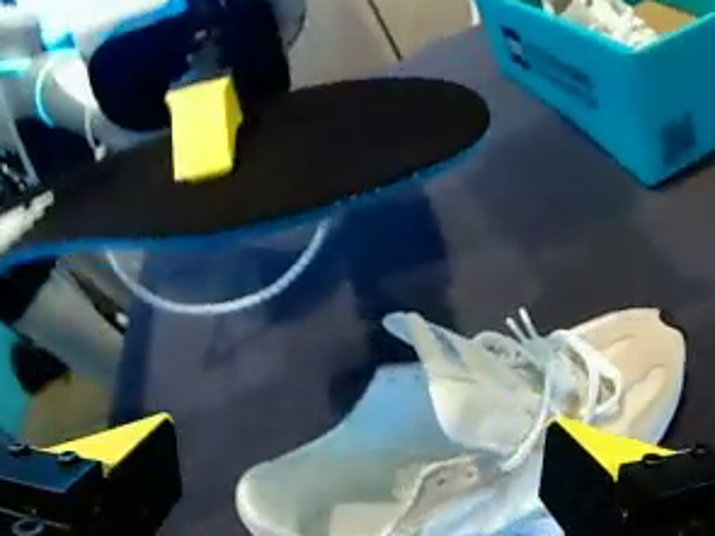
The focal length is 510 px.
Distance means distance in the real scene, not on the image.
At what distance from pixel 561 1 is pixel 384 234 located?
37.4 cm

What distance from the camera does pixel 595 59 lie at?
0.39 metres

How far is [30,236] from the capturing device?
18.0 centimetres

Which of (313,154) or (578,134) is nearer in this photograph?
(313,154)

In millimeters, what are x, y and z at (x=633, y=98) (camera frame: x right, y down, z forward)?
(231, -139, 365)

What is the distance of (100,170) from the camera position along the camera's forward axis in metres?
0.20

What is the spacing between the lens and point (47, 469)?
6.8 centimetres

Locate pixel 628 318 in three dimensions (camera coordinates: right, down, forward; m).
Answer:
(0.168, 0.033, 0.285)

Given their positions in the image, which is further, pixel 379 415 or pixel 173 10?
pixel 379 415

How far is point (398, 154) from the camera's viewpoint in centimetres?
16.0

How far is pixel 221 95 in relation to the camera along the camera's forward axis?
178 millimetres

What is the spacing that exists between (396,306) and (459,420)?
0.921 ft

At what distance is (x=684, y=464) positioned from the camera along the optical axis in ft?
0.24

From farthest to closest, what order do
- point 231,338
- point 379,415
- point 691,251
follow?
point 231,338 → point 691,251 → point 379,415

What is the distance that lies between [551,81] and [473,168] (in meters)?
0.14

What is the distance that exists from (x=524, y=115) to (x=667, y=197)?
0.24 m

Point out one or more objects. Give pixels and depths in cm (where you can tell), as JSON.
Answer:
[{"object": "insole", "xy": [258, 163], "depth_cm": 17.2}, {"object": "shoe", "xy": [473, 447]}]

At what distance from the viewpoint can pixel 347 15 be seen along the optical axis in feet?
6.09
